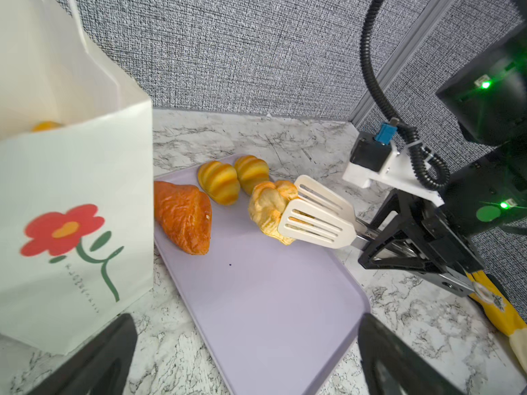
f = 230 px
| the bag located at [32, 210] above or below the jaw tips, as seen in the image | above |
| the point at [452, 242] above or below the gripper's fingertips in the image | above |
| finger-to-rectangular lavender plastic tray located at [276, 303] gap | 279 mm |
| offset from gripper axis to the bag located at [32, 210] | 103 mm left / 32 mm up |
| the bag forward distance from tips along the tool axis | 36 mm |
